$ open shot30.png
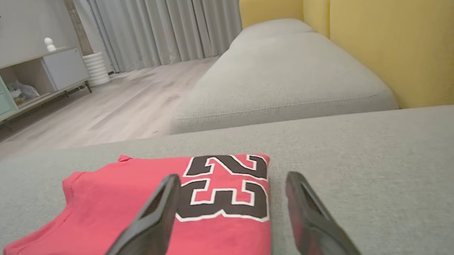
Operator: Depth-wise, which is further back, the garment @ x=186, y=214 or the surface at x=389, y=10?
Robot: surface at x=389, y=10
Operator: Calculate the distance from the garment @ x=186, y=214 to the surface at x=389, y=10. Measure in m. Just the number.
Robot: 0.757
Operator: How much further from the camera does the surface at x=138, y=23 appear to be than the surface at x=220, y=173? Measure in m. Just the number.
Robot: 3.483
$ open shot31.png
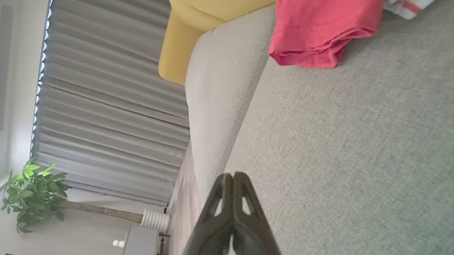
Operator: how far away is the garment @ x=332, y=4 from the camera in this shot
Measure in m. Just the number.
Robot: 0.199
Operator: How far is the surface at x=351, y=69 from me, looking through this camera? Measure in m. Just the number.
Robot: 0.196
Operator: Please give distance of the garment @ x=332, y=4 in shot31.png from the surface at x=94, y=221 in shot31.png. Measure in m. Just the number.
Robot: 3.843
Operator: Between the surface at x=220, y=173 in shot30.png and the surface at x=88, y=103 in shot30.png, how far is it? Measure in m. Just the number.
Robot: 2.682
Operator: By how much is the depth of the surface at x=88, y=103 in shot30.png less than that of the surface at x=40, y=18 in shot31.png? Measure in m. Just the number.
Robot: 0.668
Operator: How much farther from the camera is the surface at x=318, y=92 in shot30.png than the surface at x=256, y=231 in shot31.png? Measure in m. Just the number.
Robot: 0.540
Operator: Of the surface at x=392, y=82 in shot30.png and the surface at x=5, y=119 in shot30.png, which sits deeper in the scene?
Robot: surface at x=5, y=119 in shot30.png
